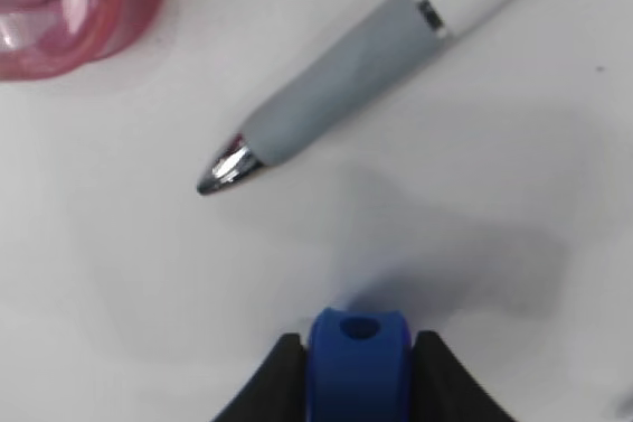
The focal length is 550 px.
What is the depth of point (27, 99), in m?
0.11
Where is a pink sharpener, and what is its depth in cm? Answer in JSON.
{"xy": [62, 25], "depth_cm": 9.0}
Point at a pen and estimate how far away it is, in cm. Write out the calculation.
Position in the image: (348, 71)
Edge pixels: (333, 46), (370, 99)
Size in pixels = sqrt((370 - 333)^2 + (99 - 46)^2) = 65 px
Physical size ≈ 1.1 cm
Distance = focal length * physical size / size in pixels = 550 * 1.1 / 65 = 9.3 cm
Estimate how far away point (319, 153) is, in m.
0.11
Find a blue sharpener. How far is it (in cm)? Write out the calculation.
Position in the image: (356, 416)
Edge pixels: (305, 414), (408, 419)
Size in pixels = sqrt((408 - 305)^2 + (419 - 414)^2) = 103 px
Physical size ≈ 1.9 cm
Distance = focal length * physical size / size in pixels = 550 * 1.9 / 103 = 10.1 cm
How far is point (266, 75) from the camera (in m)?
0.10
